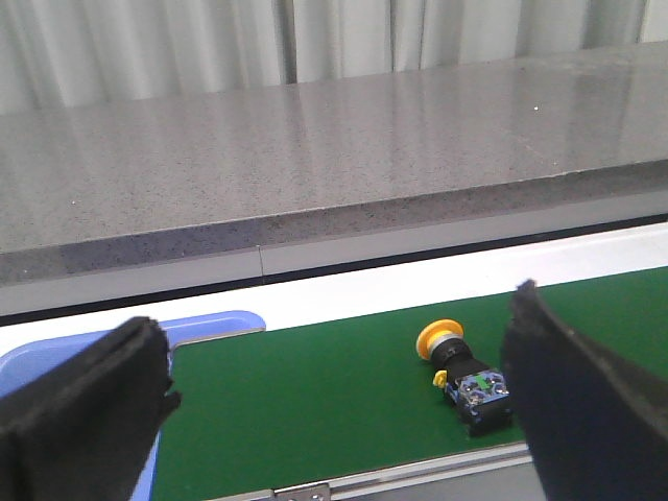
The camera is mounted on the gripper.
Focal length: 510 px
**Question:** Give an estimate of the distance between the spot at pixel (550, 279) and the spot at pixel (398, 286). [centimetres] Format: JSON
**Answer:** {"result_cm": 17.6}

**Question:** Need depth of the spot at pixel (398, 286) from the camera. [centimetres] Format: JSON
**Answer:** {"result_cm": 60.9}

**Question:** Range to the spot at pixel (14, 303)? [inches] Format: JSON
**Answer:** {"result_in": 23.3}

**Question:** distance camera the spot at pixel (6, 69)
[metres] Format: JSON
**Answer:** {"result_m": 1.065}

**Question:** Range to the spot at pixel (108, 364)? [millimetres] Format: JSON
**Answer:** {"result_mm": 84}

